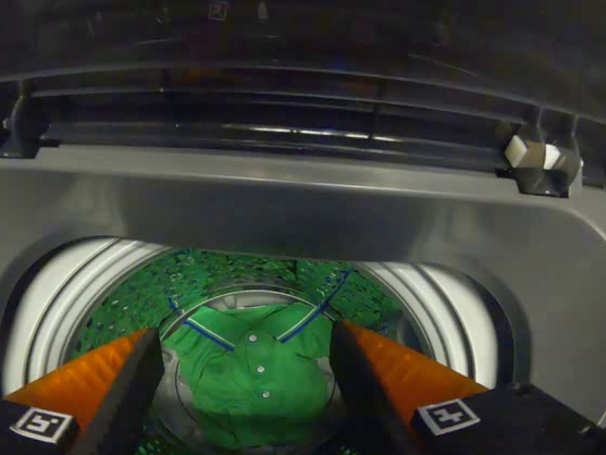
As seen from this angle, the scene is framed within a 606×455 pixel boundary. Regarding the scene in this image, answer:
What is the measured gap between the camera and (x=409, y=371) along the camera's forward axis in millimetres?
112

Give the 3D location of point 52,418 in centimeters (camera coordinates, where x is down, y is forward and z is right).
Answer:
(6.2, 6.0, -6.1)

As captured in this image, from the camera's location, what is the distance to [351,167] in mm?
114

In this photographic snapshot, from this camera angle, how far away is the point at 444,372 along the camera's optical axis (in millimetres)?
108

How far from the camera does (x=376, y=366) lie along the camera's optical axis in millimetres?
118

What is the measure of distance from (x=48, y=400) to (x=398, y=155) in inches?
5.91

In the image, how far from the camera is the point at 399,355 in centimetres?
12.5

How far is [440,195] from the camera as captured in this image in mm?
112

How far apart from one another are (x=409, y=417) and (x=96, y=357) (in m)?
0.113

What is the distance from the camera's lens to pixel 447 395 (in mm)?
92

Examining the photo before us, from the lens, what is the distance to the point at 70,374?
0.306ft

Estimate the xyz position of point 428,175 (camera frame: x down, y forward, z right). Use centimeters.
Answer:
(-1.9, 11.5, 4.4)

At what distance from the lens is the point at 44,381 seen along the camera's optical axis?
0.083m

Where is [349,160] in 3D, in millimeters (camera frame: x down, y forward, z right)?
(-25, 115, 16)
